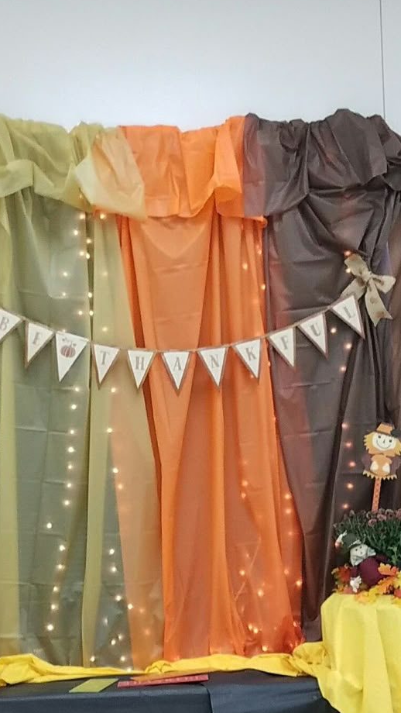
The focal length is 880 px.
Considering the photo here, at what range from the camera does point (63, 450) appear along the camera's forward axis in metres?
2.90

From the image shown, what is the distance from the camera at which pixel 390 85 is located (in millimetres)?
3284

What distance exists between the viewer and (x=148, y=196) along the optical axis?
3.02 m

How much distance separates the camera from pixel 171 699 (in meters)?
2.47

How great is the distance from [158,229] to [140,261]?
5.1 inches

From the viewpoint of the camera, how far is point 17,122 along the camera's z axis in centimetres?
298

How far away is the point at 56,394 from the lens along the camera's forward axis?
292cm

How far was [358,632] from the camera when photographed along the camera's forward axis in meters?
2.54

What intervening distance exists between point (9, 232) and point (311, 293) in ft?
3.42

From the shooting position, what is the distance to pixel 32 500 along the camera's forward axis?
2.85 metres

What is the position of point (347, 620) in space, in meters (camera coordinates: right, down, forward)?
(0.43, 0.77, 2.56)

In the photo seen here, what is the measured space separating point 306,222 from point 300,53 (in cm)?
67

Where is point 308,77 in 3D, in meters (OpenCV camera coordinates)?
(0.39, -1.02, 3.26)

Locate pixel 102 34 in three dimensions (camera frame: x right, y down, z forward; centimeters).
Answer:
(-35, -116, 319)

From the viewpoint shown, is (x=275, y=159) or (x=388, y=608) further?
(x=275, y=159)

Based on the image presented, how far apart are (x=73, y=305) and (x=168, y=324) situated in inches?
12.9

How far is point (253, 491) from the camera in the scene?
9.63 feet

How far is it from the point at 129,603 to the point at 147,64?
1.88m

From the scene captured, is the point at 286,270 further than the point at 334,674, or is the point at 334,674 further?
the point at 286,270

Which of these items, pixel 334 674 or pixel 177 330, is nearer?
pixel 334 674

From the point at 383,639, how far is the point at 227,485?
73cm
